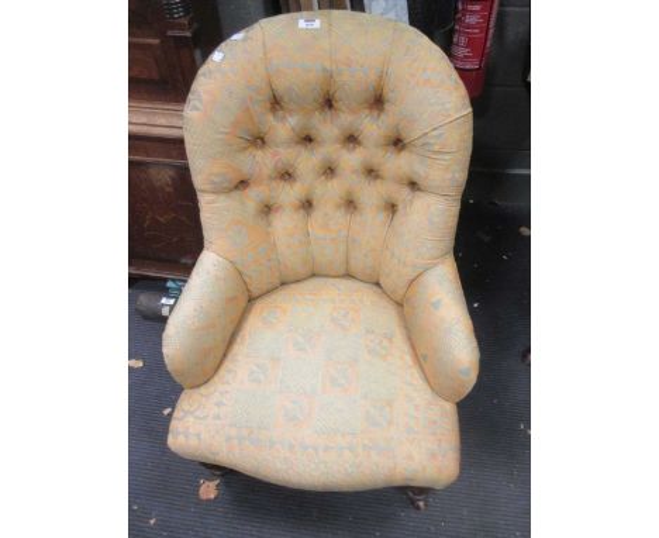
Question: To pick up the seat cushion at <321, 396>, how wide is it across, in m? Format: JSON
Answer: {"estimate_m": 0.523}

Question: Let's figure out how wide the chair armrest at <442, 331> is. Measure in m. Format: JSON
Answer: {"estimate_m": 0.122}

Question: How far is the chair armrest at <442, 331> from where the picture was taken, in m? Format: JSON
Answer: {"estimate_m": 1.168}

